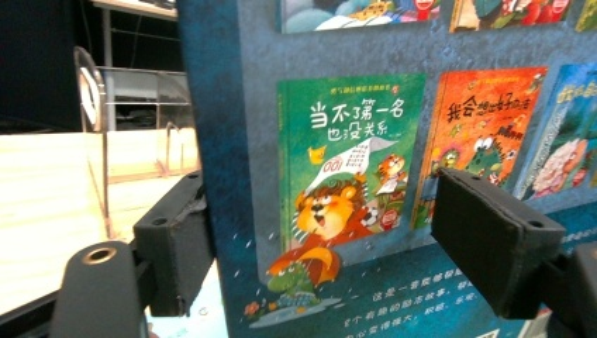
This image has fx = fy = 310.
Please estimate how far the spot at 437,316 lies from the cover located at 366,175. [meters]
I'd say 0.101 m.
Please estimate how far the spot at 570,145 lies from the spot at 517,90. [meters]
I'd say 0.050 m.
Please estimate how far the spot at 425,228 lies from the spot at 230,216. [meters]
I'd say 0.068 m.
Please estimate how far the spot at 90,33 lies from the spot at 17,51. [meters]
I'd say 0.310 m.
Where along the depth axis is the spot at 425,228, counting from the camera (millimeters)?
Looks like 106 mm.
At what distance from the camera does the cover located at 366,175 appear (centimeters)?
Depth: 8.8 cm.
